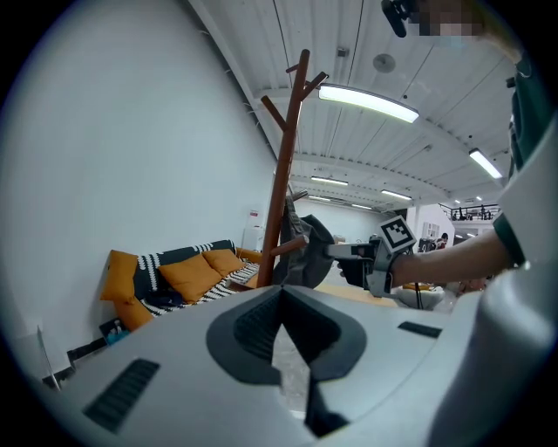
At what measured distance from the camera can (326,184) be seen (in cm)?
400.2

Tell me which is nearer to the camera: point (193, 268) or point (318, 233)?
point (318, 233)

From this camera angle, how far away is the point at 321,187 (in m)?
4.266

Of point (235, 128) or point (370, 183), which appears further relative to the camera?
point (370, 183)

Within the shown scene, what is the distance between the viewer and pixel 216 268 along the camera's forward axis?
1.246 m

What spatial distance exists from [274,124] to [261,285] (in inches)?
104.50

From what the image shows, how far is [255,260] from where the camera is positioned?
1848 millimetres

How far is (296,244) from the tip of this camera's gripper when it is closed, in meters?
0.124

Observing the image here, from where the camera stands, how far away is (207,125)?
3.414ft

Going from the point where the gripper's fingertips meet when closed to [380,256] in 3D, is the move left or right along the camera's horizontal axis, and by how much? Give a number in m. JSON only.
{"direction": "right", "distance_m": 0.196}

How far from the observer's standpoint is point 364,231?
14.212ft

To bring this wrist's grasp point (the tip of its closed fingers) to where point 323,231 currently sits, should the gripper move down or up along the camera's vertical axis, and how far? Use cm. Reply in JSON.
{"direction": "up", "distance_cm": 3.3}

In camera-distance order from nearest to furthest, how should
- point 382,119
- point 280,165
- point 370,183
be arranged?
point 280,165 → point 382,119 → point 370,183

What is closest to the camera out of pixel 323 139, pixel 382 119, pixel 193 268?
pixel 193 268

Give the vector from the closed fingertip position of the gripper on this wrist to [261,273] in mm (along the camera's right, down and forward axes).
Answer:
(-48, 57, 167)

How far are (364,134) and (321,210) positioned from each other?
304.0cm

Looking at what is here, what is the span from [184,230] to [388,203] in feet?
18.688

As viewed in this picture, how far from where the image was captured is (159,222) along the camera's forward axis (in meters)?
0.839

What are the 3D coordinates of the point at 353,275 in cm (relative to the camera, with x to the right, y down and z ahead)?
(17.3, 12.3, 27.5)

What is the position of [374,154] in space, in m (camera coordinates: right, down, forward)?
(1.975, -1.451, 2.219)

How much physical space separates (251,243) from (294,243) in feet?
7.008

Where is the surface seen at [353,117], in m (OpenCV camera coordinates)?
(1.101, -1.590, 1.503)

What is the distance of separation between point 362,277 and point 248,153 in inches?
86.22

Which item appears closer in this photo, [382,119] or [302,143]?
[382,119]

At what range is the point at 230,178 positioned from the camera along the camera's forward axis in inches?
65.39

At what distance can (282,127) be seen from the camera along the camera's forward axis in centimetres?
26.2

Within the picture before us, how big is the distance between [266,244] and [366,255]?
0.219 m
